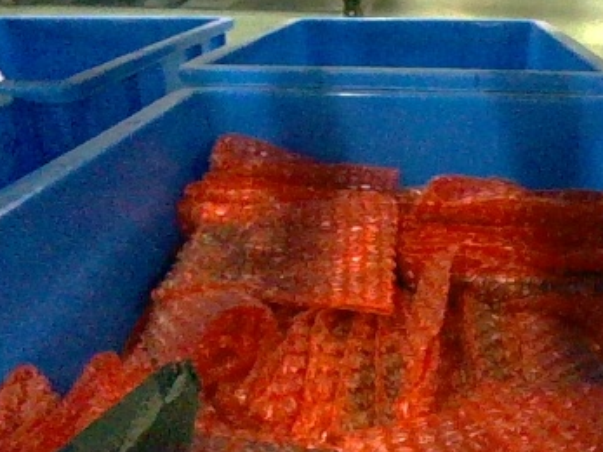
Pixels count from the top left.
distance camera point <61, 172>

14.3 inches

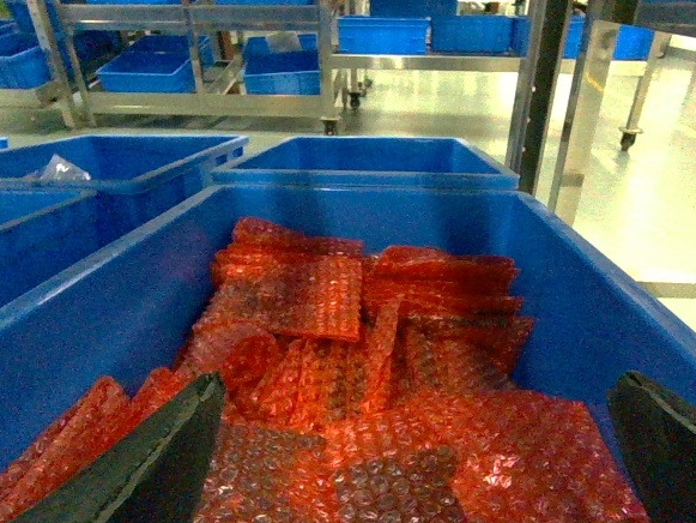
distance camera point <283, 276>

17.8 inches

